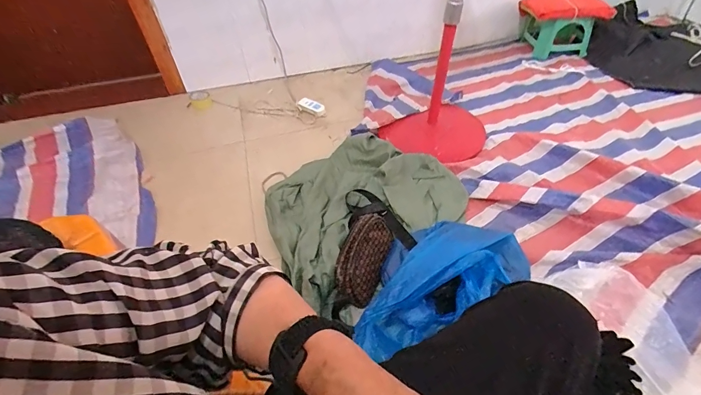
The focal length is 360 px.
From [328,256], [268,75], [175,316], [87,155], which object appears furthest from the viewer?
[268,75]

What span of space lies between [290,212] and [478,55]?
4.696ft

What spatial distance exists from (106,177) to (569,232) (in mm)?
1730

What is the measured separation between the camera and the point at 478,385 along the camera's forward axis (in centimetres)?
41.6

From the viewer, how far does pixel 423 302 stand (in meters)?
0.820

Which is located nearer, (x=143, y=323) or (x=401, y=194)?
(x=143, y=323)

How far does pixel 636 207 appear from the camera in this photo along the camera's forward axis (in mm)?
1002

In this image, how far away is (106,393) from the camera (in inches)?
7.27

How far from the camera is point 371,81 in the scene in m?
1.763

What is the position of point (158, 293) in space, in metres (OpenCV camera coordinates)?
(-0.138, 0.069, 0.258)

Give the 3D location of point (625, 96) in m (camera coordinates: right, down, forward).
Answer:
(1.221, -0.449, 1.591)

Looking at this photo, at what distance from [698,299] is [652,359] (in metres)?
0.203

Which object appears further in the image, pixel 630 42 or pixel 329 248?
pixel 630 42

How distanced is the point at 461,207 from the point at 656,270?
0.522 m

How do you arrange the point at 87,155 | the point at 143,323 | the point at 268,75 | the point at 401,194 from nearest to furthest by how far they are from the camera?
the point at 143,323 → the point at 401,194 → the point at 87,155 → the point at 268,75

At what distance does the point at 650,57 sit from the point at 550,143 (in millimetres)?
1045

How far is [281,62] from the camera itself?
2.227m

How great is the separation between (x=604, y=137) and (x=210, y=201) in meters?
1.629

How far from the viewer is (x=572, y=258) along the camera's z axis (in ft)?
3.131

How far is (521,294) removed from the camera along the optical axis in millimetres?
438

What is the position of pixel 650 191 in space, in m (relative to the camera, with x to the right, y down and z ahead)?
(0.941, -0.018, 1.123)

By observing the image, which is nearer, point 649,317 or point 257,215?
point 649,317

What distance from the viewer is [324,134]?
1.551 m
